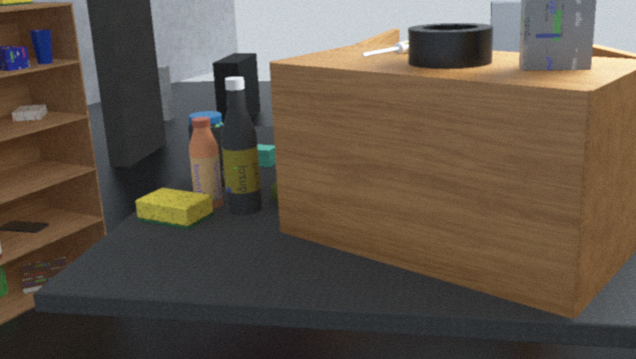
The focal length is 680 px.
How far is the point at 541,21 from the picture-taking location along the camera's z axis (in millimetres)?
828

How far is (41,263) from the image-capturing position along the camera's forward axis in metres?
2.51

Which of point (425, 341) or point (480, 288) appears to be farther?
point (425, 341)

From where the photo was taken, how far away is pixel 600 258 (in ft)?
2.75

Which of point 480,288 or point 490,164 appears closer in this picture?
point 490,164

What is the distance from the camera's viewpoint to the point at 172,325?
2.10 meters

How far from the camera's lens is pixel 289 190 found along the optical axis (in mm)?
1055

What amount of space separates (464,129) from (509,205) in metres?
0.11

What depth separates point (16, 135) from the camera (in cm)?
211.3

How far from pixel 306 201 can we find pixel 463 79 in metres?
0.33

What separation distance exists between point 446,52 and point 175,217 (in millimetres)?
520

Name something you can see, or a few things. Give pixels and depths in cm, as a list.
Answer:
- sponge (174, 208): 111.9 cm
- bottle (240, 153): 113.8 cm

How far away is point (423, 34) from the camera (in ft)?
2.92

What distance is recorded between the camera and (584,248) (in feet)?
2.57

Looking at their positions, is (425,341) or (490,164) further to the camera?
(425,341)

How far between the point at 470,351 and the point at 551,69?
1.21 metres

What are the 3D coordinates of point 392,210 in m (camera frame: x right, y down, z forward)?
(0.101, 0.042, 0.934)

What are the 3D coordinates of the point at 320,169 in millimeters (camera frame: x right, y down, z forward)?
(3, -15, 1002)
